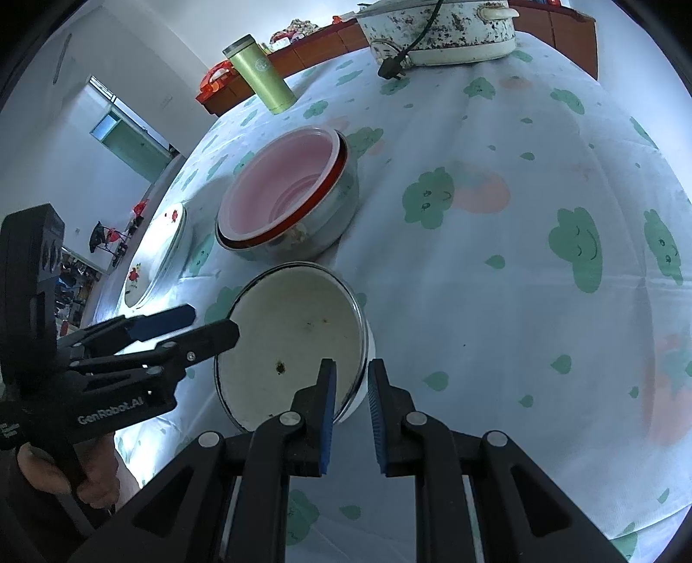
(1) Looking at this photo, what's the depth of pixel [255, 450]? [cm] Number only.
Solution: 6.2
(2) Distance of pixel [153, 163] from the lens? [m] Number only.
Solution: 4.228
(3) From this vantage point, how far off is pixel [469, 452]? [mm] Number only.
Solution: 65
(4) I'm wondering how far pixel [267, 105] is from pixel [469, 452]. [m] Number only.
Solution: 0.591
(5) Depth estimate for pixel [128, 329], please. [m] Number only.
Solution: 0.142
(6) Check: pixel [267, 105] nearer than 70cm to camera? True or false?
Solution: true
